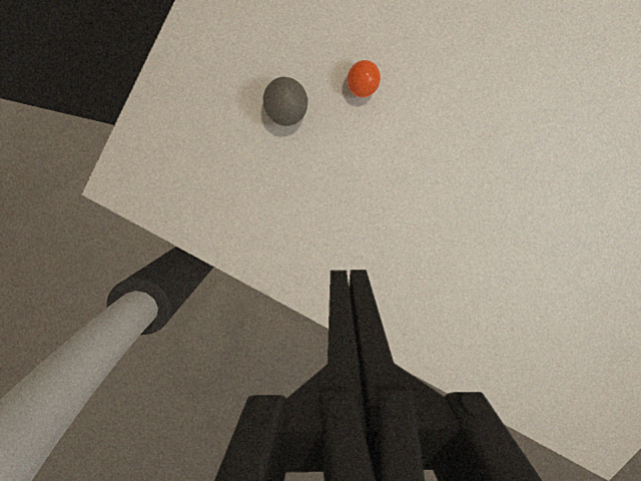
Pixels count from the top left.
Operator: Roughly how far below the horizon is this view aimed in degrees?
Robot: 76 degrees
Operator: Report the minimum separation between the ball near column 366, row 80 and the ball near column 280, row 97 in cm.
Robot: 6cm
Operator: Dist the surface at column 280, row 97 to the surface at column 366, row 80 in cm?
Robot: 11cm
